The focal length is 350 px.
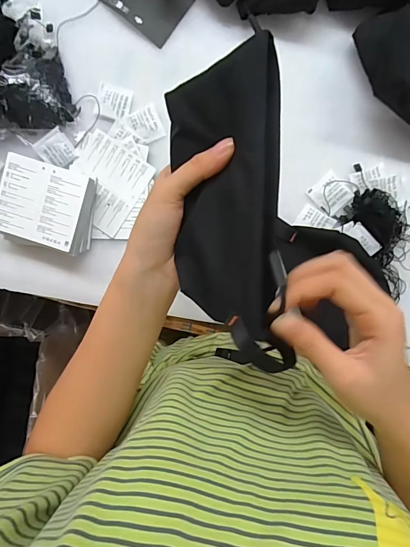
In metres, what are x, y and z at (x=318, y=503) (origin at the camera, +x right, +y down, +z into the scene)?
(0.072, 0.147, 0.211)

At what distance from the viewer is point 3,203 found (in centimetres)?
43.4

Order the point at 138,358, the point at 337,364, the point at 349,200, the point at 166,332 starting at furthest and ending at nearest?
the point at 166,332
the point at 349,200
the point at 138,358
the point at 337,364

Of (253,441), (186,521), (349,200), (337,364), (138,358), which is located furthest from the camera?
(349,200)

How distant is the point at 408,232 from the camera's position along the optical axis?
0.42 metres

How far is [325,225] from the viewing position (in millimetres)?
427

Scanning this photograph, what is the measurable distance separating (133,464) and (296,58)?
0.47m

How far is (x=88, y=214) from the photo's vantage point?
44.3 cm

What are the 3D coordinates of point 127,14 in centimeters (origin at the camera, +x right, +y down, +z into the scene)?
(-9.2, -30.9, 45.5)

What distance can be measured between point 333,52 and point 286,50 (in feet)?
0.18

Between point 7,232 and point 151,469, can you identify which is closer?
point 151,469

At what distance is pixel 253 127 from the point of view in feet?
0.78

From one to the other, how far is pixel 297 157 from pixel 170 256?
0.827 ft

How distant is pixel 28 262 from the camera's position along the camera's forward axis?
46.0cm

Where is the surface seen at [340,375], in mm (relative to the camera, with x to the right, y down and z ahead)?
(85, 64, 213)

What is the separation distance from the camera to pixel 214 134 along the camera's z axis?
254 mm

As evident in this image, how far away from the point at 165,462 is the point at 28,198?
1.146ft

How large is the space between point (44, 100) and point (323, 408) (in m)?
0.46

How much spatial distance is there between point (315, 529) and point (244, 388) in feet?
0.44

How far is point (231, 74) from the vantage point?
243 mm

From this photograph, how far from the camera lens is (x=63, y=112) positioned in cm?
45.2

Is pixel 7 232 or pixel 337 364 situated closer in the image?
pixel 337 364

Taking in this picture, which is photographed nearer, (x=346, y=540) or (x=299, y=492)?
(x=346, y=540)
